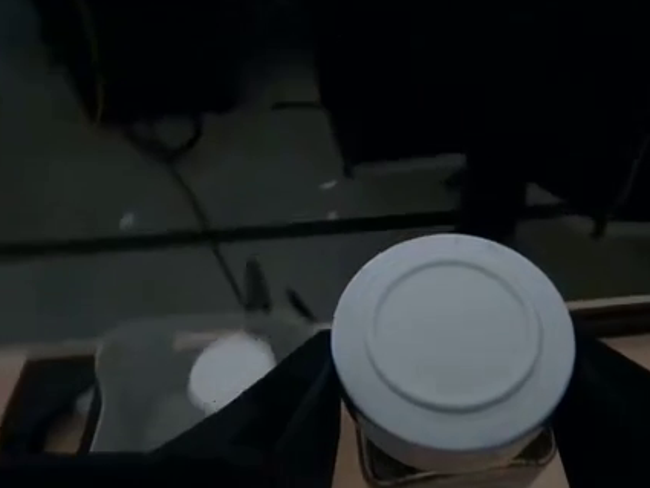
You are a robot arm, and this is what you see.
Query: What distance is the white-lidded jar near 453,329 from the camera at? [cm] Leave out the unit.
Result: 9.0
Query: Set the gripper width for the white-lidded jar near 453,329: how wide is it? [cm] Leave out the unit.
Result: 4.3
